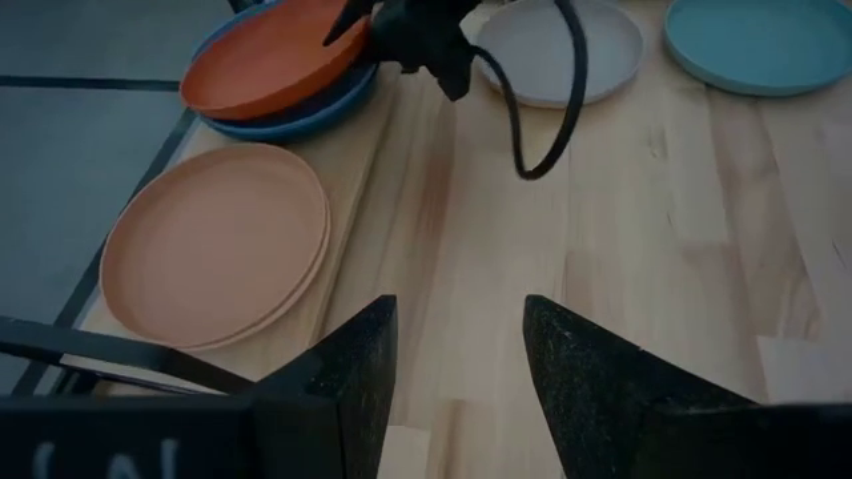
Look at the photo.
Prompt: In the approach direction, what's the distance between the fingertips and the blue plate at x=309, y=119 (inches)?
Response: 12.0 inches

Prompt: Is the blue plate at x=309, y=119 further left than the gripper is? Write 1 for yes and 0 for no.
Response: 1

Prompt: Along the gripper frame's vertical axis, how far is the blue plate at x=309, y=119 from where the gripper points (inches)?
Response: up by 1.1 inches

